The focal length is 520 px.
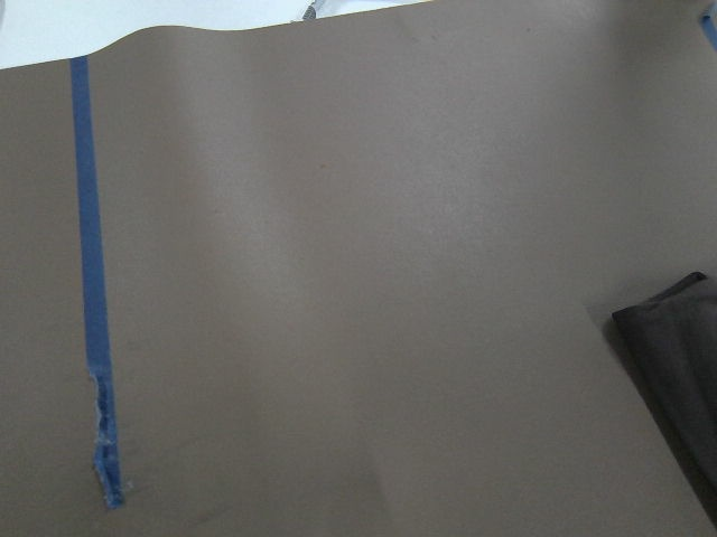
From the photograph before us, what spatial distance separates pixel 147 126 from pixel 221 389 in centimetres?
15.8

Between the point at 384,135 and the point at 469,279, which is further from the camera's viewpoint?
the point at 384,135

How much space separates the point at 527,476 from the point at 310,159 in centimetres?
18.8

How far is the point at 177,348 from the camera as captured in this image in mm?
234

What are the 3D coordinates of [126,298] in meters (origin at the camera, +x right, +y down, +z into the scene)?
(-0.109, 0.012, 0.244)

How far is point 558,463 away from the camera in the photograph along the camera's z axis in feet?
0.717

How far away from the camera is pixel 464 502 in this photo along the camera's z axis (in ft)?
0.689

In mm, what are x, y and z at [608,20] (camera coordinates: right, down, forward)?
(168, -169, 349)

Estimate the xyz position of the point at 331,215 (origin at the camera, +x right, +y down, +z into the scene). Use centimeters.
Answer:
(-1.4, -2.9, 26.9)

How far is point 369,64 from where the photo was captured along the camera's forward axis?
1.051 ft

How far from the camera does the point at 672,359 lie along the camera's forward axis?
0.240m

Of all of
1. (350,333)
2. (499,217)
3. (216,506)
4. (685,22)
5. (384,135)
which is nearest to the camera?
(216,506)

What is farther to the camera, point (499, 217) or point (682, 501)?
point (499, 217)

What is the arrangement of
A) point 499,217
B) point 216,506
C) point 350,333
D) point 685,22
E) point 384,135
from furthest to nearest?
1. point 685,22
2. point 384,135
3. point 499,217
4. point 350,333
5. point 216,506

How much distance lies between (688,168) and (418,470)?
0.228 meters

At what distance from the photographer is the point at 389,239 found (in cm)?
26.4

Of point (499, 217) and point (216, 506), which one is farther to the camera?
point (499, 217)

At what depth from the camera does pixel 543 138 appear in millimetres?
299

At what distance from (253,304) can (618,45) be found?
288 millimetres

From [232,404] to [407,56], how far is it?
23.2cm

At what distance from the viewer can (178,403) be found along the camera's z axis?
22.3cm

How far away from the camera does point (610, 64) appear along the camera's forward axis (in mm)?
329

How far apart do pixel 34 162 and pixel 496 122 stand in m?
0.256
